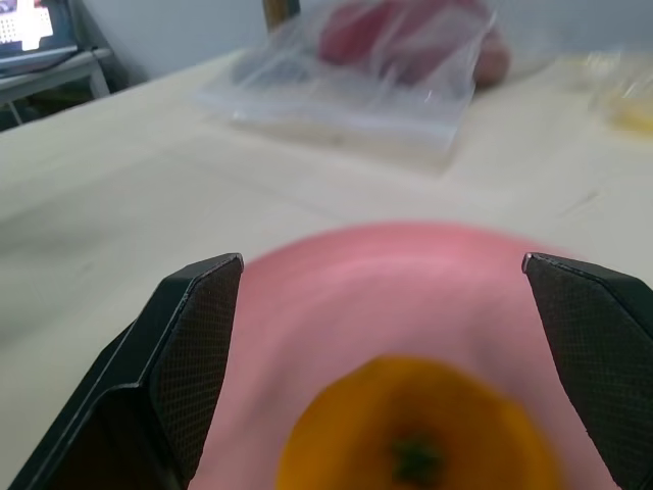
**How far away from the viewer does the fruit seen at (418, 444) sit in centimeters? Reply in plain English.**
Close to 11.8 cm.

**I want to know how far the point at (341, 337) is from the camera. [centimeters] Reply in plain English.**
Approximately 18.6 cm.

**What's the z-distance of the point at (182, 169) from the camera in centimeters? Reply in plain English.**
Roughly 37.2 cm.

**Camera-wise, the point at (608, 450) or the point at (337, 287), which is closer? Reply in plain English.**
Should be the point at (608, 450).

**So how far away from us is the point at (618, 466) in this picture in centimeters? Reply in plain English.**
It's roughly 6.7 cm from the lens.

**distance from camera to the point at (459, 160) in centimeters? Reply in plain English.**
The point at (459, 160) sits about 30.8 cm away.

